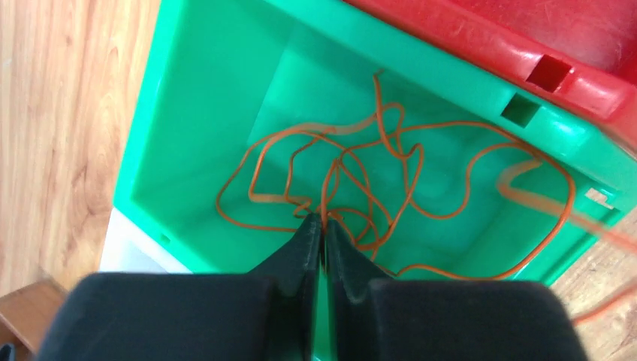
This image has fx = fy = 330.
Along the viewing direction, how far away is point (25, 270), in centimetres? 36.4 centimetres
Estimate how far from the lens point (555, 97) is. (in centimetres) 7.7 centimetres
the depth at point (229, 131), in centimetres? 18.0 centimetres
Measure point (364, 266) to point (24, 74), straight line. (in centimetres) 36.1 centimetres
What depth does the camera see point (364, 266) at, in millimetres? 89 millimetres
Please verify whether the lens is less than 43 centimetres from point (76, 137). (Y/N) Y
